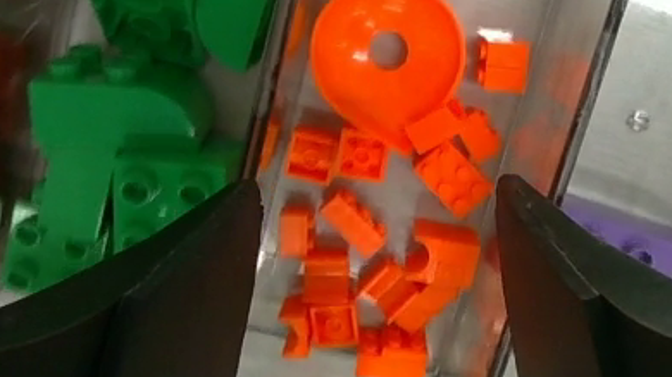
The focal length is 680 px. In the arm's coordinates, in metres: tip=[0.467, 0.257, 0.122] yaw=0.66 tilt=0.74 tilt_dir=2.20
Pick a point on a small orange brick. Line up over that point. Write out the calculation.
Small orange brick: pixel (342, 210)
Where the gripper would land: (380, 138)
Error right in the picture: about -0.014 m
Error up in the picture: about -0.026 m
Picture right, in the arm's axes = (cos(yaw), sin(yaw)) = (cos(0.66), sin(0.66)) = (0.790, 0.613)
Picture up, in the arm's axes = (-sin(yaw), cos(yaw)) = (-0.613, 0.790)
Move = error right * picture right + error up * picture up = -0.014 * (0.790, 0.613) + (-0.026) * (-0.613, 0.790) = (0.005, -0.029) m
Goal = tip + move = (0.467, 0.257) + (0.005, -0.029) = (0.472, 0.228) m
Distance to move = sqrt(0.005^2 + (-0.029)^2) = 0.029 m
Lined up before moving (within 0.02 m)? 0.029 >= 0.02, so no
